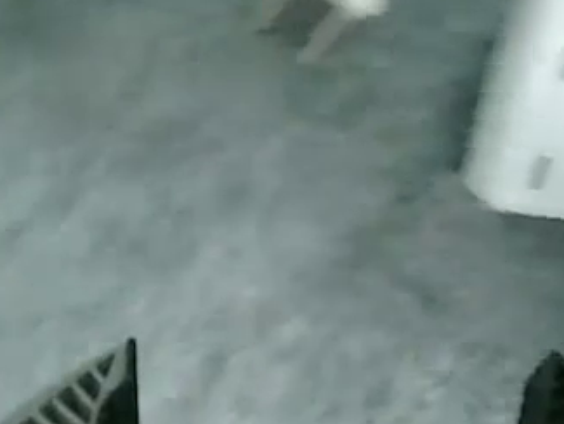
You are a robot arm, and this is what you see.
Question: From where this photo was taken, how far away is pixel (311, 113)?
A: 164 millimeters
B: 312 millimeters
Answer: A

Question: From where this photo was taken, how far away is pixel (528, 258)?
A: 99 millimeters
B: 28 millimeters
C: 52 millimeters
D: 187 millimeters
Answer: D

Question: From where this photo was taken, how far away is pixel (247, 360)?
A: 78 millimeters
B: 190 millimeters
C: 122 millimeters
Answer: B

Question: From where this photo was taken, how far away is pixel (77, 46)?
A: 151 millimeters
B: 1462 millimeters
C: 322 millimeters
D: 686 millimeters
Answer: A

Question: From where this photo was taken, how far away is pixel (485, 384)?
A: 203 millimeters
B: 310 millimeters
Answer: A

Question: From where this photo was taken, how far away is pixel (365, 61)?
A: 34 millimeters
B: 351 millimeters
C: 74 millimeters
D: 161 millimeters
Answer: D

Question: Does pixel (431, 157) fall at a range of less than 130 millimeters from the camera?
A: Yes
B: No
Answer: B

